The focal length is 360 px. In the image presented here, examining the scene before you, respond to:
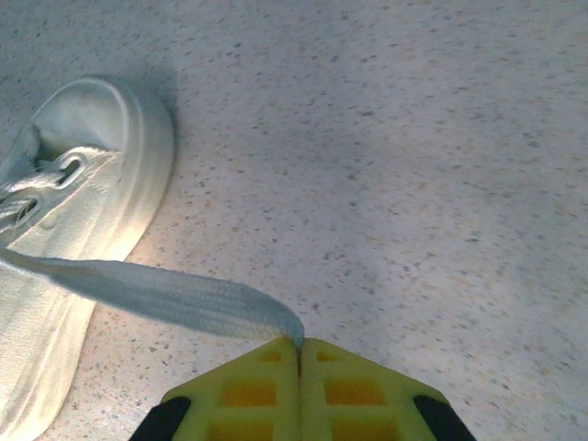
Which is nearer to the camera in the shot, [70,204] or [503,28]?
[70,204]

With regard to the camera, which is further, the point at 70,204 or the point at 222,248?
the point at 222,248

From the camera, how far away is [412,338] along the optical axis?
21.0cm

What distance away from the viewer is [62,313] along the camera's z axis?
20.9 cm

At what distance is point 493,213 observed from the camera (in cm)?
21.3

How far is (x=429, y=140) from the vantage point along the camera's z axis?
22.6 cm

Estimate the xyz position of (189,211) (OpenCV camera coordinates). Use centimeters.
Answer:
(-7.2, -0.9, 24.5)

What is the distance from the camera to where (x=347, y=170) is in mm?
232

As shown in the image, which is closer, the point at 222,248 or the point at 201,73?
the point at 222,248

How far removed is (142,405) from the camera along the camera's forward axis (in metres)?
0.228

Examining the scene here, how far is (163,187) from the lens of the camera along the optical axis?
0.797ft

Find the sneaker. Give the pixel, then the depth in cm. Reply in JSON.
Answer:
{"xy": [64, 239], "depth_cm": 19.8}

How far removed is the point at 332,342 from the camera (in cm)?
21.6

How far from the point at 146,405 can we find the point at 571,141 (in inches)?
12.15

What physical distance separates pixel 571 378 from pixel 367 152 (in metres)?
0.170

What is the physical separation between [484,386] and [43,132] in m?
0.297

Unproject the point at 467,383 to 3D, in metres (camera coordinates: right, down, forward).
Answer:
(0.097, 0.090, 0.201)

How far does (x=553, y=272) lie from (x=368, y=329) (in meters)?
0.110
